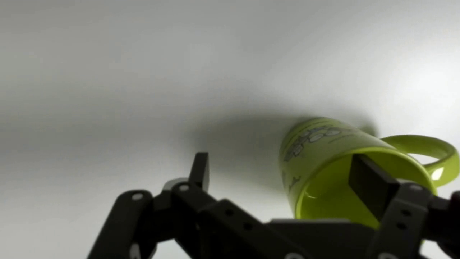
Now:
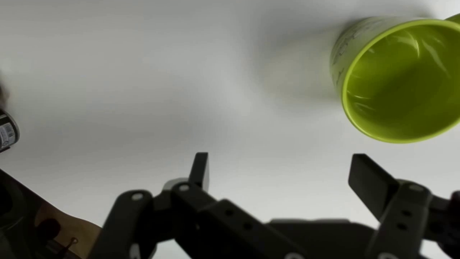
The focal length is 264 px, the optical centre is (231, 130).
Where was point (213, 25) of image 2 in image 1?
[159, 88]
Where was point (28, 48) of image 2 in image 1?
out of view
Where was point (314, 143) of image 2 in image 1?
hidden
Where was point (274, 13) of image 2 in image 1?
[229, 91]
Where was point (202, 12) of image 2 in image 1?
[149, 71]
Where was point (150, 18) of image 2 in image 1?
[83, 63]
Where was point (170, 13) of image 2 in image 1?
[110, 64]
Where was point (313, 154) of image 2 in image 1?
hidden
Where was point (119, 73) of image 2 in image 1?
[25, 116]
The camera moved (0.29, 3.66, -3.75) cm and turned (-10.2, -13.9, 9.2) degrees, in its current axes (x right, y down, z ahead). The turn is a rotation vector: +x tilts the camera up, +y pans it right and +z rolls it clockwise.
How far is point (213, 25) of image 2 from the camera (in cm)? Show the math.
Match in image 1: (159, 88)
Lens distortion: small
Corrected for the turn = (159, 88) rotated by (10.2, 13.9, -9.2) degrees = (214, 48)
Disparity in y = 48 - 25 = 23 px
Pixels from centre = 48 - 130 = -82 px
Depth = (focal length * move down - pixels from centre * move ahead) / disparity = (264 * 3.66 - (-82) * (-3.75)) / 23 = (966.24 - 307.5) / 23 = 658.74 / 23 = 28.6 cm
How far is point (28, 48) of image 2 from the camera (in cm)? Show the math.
Match in image 1: out of view, so can't triangulate
Estimated depth: about 35.0 cm
